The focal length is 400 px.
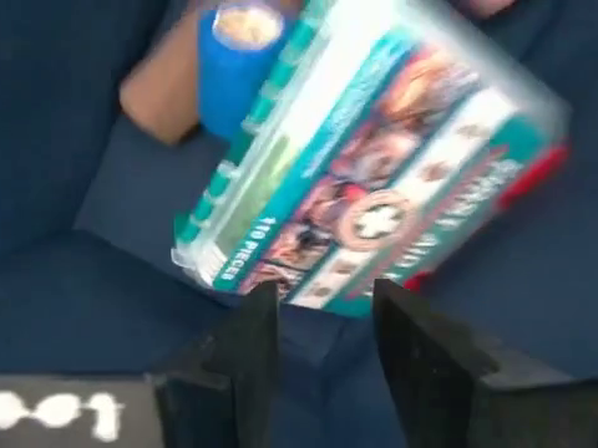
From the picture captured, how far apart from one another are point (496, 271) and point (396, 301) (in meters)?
0.099

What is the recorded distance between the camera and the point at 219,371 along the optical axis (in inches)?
2.37

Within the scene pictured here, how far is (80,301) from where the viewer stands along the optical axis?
0.690 ft

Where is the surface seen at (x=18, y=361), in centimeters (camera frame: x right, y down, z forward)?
(-11.8, 5.8, 16.5)

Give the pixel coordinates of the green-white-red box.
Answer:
(376, 174)

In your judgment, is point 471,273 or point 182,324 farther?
point 182,324

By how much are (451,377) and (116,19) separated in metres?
0.239

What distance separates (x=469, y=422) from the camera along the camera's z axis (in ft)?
0.199

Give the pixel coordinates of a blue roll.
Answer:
(234, 50)

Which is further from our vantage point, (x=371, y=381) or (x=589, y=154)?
(x=371, y=381)

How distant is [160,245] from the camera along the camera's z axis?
0.875 feet

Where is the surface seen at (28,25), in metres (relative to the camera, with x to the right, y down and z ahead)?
(-0.118, -0.087, 0.173)

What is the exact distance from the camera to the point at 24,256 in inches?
8.63

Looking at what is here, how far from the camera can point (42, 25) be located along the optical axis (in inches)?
7.08

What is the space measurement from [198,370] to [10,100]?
18.8 centimetres

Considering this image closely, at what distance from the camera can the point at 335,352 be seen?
0.255 m

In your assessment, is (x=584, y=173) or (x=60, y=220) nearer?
(x=584, y=173)

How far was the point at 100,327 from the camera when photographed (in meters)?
0.202

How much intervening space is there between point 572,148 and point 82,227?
275 millimetres
